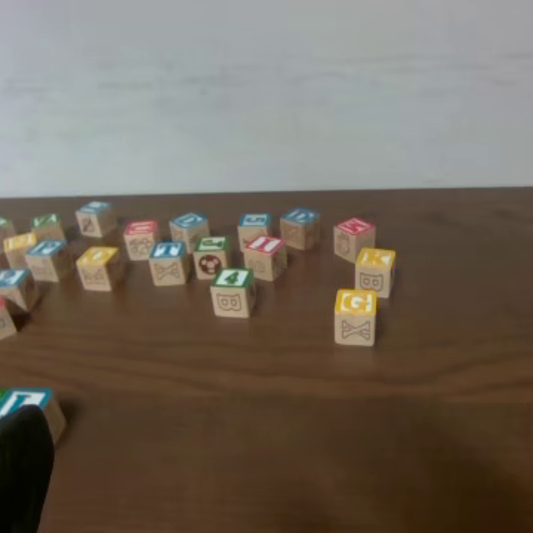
Operator: Along the gripper's pointing direction, how far is the fingertip plane from the wooden block located at x=354, y=310, in centimetres?
Robot: 23.3 cm
Operator: What's the lateral misalignment of the wooden block located at x=354, y=310 relative to the jaws, in centimetres?
Robot: right: 5.1 cm
